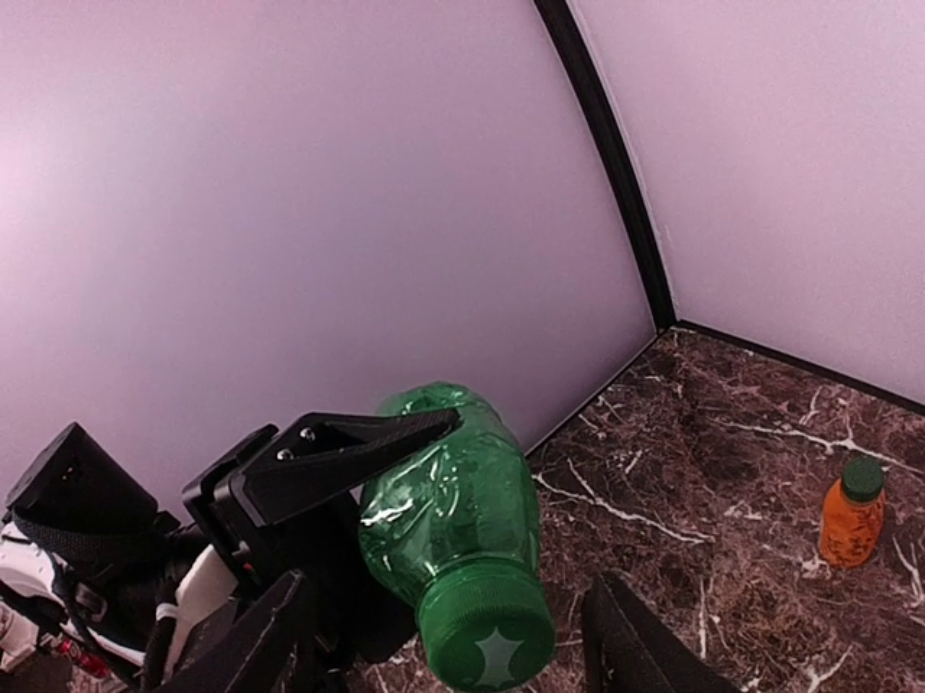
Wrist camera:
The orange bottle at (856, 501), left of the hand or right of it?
Compared with the jaws, the orange bottle at (856, 501) is off to the right.
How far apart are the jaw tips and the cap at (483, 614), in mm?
Measured from the fingertips, the cap at (483, 614) is 8 mm away.
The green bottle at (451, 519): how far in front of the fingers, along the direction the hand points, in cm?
Moving straight along its axis, the tool tip reaches the level of the green bottle at (451, 519) after 3.4 cm.
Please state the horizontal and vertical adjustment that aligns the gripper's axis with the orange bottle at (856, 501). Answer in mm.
To center the orange bottle at (856, 501) on the tool axis, the gripper moves 336 mm to the right and 157 mm down.
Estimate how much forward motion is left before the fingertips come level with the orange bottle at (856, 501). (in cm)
Ignoring sideways offset, the orange bottle at (856, 501) is ahead of the fingertips along the approach axis by 15.5 cm.
